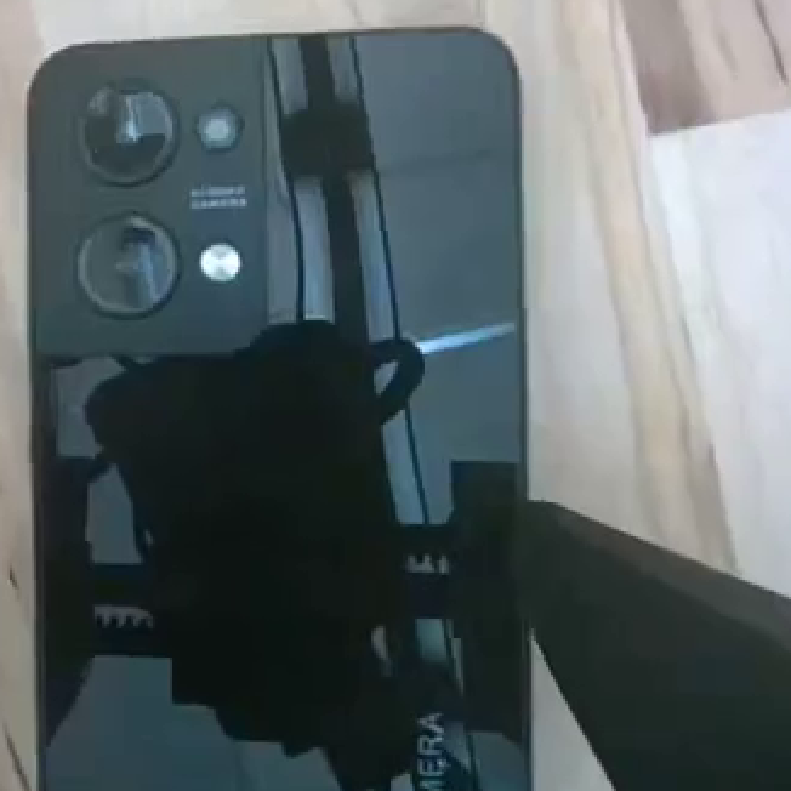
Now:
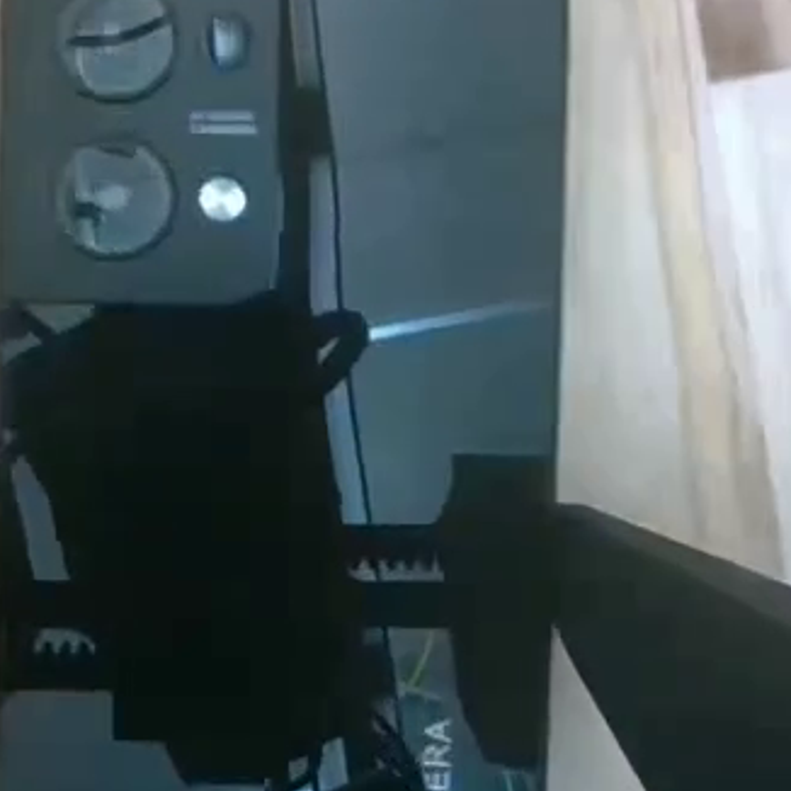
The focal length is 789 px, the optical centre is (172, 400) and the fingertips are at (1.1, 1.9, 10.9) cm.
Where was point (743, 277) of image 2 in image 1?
[687, 308]
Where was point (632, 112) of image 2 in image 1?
[579, 165]
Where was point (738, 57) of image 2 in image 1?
[675, 113]
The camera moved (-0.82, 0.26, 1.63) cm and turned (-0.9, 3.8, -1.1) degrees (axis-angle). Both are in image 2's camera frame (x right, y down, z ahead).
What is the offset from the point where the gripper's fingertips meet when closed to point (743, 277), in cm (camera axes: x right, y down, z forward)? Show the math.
Same point in image 1: (687, 308)
Lens distortion: small
Corrected for the turn = (687, 308) rotated by (0.9, -3.8, 1.1) degrees = (618, 308)
Parallax in x = 618 - 743 = -125 px
Pixels from centre = 618 - 172 = 446 px
Depth = (focal length × move right - pixels from centre × move ahead) / parallax = (789 × (-0.82) - 446 × 1.63) / (-125) = (-646.98 - 726.98) / (-125) = -1373.96 / (-125) = 11.0 cm
Right of the camera = (x - centre x) × depth / focal length = (743 - 172) × 11.0 / 789 = 8.0 cm
Down from the camera = (y - centre y) × depth / focal length = (277 - 400) × 11.0 / 789 = -1.7 cm
From the fingertips = (right, down, depth) - fingertips = (8.0, -1.7, 11.0) - (1.1, 1.9, 10.9) = (6.9, -3.6, 0.1) cm
Is that point where the fingertips would close? no
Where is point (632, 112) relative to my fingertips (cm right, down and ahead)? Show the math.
Same point in image 1: (579, 165)
Lens distortion: small
Corrected for the turn = (579, 165) rotated by (0.9, -3.8, 1.1) degrees = (521, 166)
Parallax in x = 521 - 632 = -111 px
Pixels from centre = 521 - 172 = 349 px
Depth = (focal length × move right - pixels from centre × move ahead) / parallax = (789 × (-0.82) - 349 × 1.63) / (-111) = (-646.98 - 568.87) / (-111) = -1215.85 / (-111) = 11.0 cm
Right of the camera = (x - centre x) × depth / focal length = (632 - 172) × 11.0 / 789 = 6.4 cm
Down from the camera = (y - centre y) × depth / focal length = (112 - 400) × 11.0 / 789 = -4.0 cm
From the fingertips = (right, down, depth) - fingertips = (6.4, -4.0, 11.0) - (1.1, 1.9, 10.9) = (5.3, -5.9, 0.1) cm
Is that point where the fingertips would close? no
